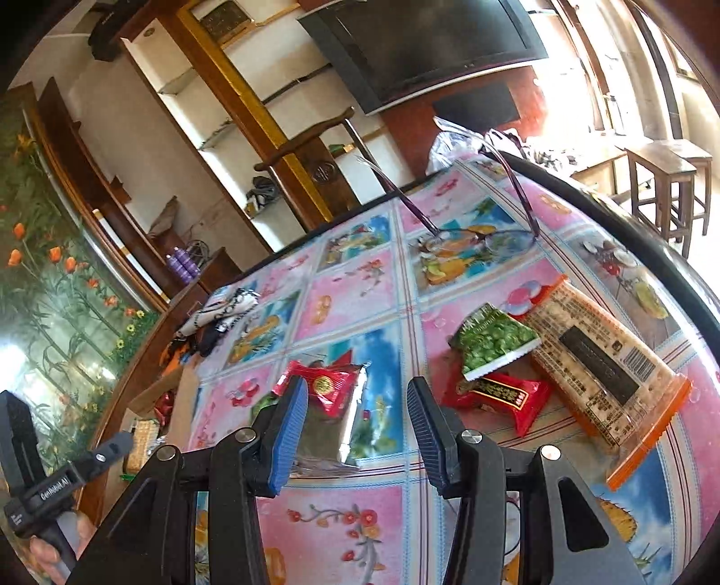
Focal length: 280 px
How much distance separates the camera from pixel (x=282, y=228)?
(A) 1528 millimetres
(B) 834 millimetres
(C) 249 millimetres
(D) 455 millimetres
A
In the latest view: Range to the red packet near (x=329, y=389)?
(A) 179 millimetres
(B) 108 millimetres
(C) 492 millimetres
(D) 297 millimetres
A
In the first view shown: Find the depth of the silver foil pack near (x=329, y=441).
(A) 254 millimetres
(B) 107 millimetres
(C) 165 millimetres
C
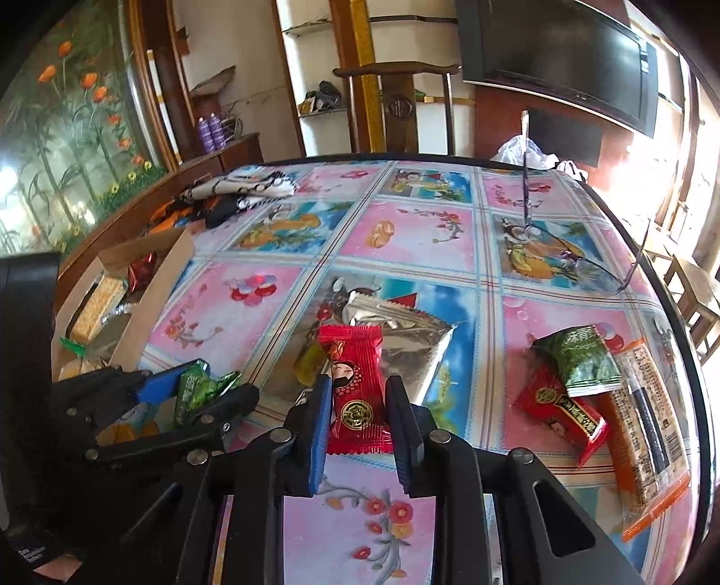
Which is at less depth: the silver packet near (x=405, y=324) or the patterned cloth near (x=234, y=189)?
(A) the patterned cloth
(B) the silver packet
B
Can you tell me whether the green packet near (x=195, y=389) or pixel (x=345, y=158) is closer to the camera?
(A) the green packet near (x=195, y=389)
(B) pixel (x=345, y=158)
A
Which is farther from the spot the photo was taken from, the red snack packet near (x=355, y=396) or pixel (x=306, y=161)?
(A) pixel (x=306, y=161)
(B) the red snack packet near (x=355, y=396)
A
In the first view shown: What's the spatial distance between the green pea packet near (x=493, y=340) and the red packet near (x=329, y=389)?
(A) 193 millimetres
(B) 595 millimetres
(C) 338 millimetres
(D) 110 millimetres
D
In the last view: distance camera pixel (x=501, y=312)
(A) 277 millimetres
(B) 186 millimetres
B
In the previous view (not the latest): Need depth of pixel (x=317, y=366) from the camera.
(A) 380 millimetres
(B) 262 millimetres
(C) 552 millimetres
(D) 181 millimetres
B
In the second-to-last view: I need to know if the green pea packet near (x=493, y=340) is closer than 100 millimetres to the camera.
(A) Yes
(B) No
B
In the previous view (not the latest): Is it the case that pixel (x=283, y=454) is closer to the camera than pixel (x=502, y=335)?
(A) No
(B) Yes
B
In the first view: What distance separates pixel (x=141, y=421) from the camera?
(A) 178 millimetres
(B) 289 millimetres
B
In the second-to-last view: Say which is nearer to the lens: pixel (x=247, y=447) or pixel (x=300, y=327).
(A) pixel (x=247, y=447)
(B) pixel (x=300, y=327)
A
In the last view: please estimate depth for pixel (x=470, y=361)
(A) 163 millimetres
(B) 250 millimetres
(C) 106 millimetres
A
